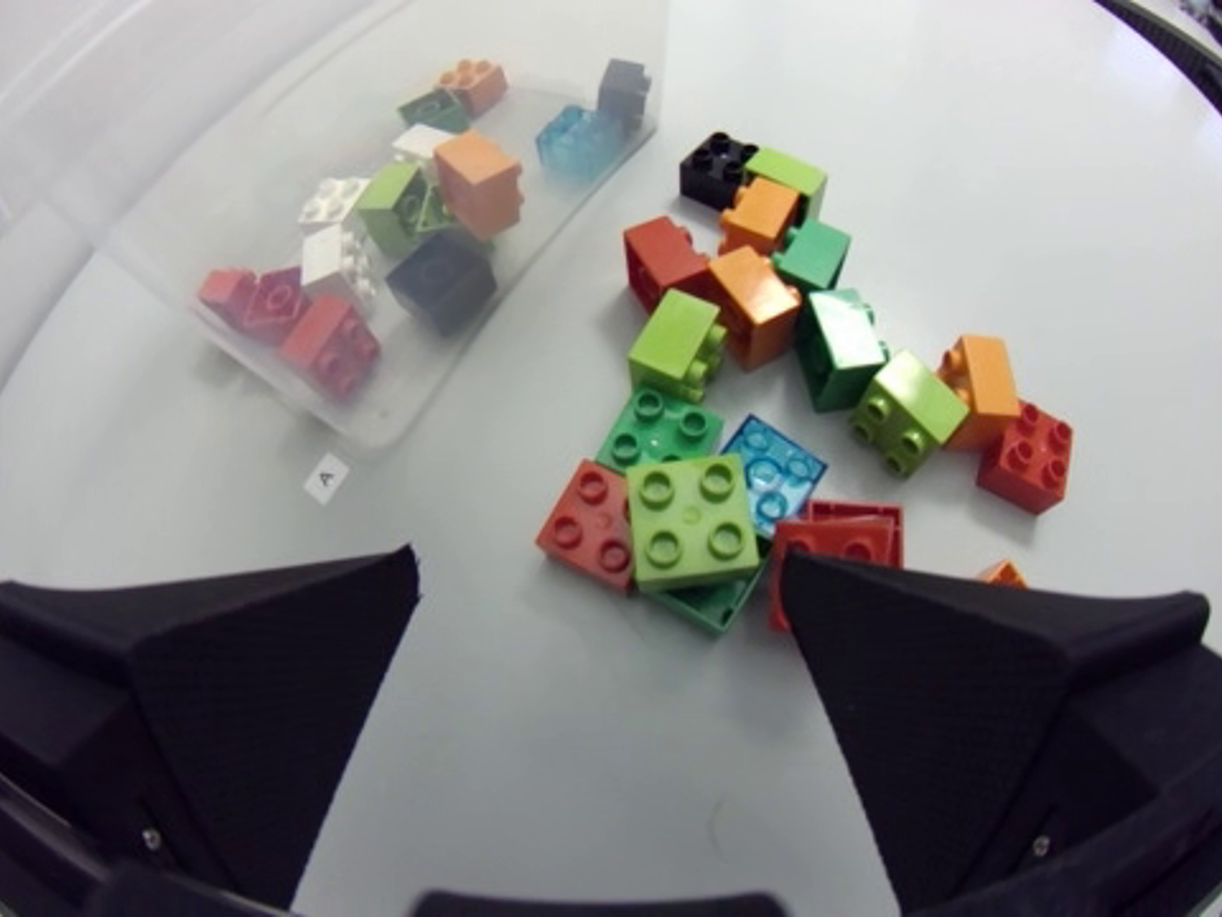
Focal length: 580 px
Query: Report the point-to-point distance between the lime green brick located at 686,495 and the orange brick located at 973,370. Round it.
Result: Close to 0.11 m.
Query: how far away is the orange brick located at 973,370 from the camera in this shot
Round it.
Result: I'd say 0.17 m.
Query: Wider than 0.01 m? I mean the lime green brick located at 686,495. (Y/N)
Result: Y
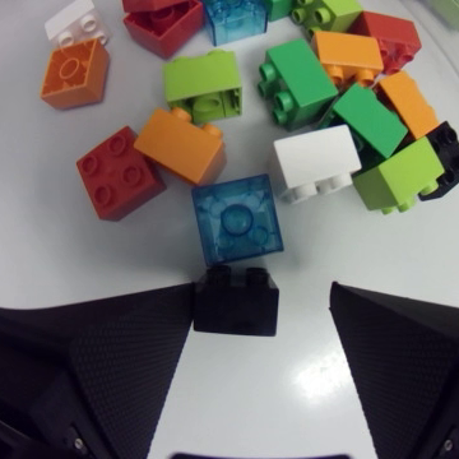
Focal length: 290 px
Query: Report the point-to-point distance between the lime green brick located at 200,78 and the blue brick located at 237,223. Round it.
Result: Close to 0.06 m.
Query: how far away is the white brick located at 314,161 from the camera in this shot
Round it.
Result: I'd say 0.11 m.
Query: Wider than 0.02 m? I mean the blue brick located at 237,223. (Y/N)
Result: Y
